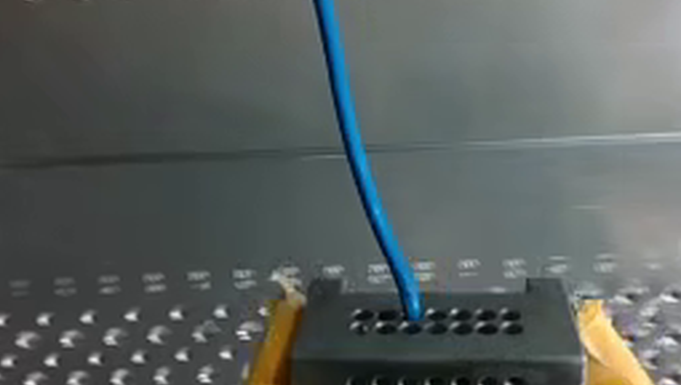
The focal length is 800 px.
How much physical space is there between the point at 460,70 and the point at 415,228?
0.070 meters

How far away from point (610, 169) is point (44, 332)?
26.2cm

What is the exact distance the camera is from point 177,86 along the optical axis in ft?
1.138

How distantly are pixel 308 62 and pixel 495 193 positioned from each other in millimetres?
96

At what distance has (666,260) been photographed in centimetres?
33.9

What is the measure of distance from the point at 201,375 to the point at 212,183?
3.59 inches

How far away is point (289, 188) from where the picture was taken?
351mm

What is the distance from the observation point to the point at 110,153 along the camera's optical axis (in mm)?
356

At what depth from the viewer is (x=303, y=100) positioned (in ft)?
1.123

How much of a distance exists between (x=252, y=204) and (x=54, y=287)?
0.319 feet

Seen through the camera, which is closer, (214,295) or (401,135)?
(401,135)

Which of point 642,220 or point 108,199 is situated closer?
point 642,220

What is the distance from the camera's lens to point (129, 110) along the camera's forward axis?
351 millimetres

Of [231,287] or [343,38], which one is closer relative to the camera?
[343,38]

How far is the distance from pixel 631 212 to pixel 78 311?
0.816 ft

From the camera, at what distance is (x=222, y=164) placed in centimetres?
35.2

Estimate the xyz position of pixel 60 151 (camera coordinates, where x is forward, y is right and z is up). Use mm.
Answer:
(359, -119, 17)

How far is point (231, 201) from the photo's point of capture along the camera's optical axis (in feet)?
1.165

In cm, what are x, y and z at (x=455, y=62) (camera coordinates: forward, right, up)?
(33.2, 4.8, 5.4)

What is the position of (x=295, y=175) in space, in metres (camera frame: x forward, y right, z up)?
(0.349, -0.019, 0.007)

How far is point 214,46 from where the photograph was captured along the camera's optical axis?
0.342 meters
